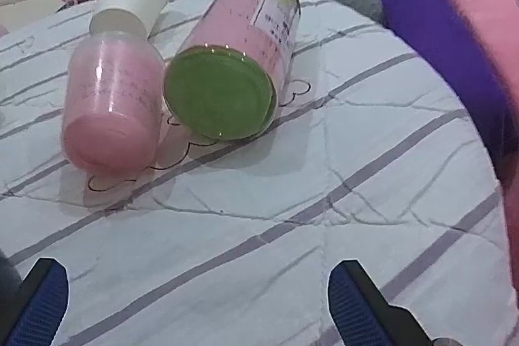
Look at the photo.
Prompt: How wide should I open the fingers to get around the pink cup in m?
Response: About 0.054 meters, judging by the image.

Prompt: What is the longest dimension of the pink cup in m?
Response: 0.085 meters or so.

